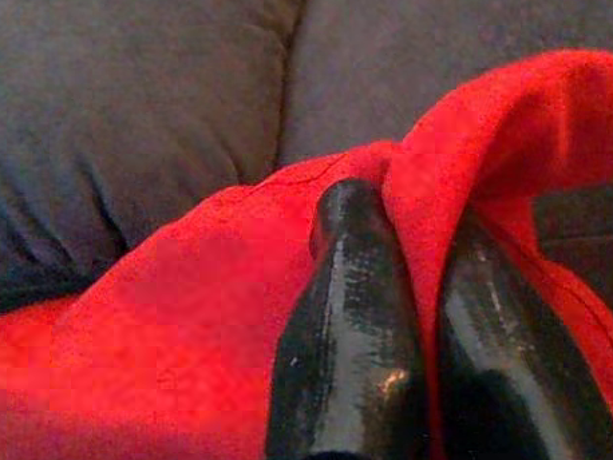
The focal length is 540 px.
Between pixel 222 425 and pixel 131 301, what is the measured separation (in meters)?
0.063

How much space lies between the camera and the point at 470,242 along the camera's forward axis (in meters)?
0.067

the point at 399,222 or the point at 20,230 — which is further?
the point at 20,230

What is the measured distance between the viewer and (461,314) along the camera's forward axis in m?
0.060

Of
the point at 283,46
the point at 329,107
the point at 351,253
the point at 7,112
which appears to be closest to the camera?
the point at 351,253

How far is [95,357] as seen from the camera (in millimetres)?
134

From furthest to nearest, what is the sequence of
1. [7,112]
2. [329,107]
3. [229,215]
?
[329,107]
[7,112]
[229,215]

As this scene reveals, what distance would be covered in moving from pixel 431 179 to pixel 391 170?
12 mm

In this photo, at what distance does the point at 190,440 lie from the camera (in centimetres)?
9.6

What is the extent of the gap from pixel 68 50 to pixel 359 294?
8.71 inches

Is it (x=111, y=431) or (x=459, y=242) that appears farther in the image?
(x=111, y=431)

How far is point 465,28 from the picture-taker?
237mm

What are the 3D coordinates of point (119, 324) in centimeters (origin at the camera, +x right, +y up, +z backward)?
(-4.7, -2.4, -14.1)

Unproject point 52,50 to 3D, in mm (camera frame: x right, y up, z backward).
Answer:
(-107, 77, -233)

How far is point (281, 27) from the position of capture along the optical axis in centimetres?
31.3

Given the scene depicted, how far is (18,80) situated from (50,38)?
0.026 metres

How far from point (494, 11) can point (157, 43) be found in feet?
0.506

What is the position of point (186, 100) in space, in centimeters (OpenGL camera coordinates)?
(-5.4, 5.9, -24.6)

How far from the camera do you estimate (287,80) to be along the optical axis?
0.296 meters

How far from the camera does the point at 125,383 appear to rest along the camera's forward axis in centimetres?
11.7

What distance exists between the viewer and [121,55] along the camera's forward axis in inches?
9.48

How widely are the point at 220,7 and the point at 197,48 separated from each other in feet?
0.122

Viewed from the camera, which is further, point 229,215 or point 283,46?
point 283,46
